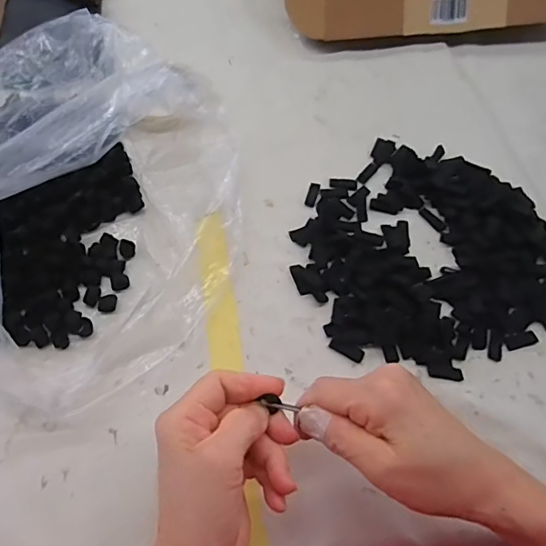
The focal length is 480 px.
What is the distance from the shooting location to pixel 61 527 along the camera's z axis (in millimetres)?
307

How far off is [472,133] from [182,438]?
43.6 centimetres

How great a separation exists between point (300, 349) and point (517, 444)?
0.534ft

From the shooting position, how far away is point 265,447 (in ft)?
0.937

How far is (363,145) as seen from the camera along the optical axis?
0.495 metres

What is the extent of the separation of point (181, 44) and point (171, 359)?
39.8cm

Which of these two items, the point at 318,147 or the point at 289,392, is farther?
the point at 318,147

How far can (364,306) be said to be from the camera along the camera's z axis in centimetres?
39.0

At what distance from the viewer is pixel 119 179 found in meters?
0.419

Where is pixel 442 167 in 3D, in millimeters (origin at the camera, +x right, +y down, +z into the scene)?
(162, -103, 471)

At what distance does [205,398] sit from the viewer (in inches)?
10.92

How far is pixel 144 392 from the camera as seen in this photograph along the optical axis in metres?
0.351

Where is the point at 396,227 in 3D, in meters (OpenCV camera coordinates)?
(0.111, -0.043, 0.447)

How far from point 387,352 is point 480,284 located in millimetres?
105

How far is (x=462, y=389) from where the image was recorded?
383 millimetres

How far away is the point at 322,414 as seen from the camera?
286 mm

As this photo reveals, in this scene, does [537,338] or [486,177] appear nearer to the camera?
[537,338]

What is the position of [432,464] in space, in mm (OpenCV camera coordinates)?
(78, 93, 259)

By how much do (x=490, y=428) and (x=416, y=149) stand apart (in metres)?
0.268

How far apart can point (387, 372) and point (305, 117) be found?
320 mm

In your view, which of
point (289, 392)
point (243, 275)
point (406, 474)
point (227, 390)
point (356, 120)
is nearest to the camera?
point (406, 474)

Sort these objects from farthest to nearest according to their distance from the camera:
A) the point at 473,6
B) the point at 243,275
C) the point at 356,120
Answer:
the point at 473,6 > the point at 356,120 > the point at 243,275

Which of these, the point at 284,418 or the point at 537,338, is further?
the point at 537,338
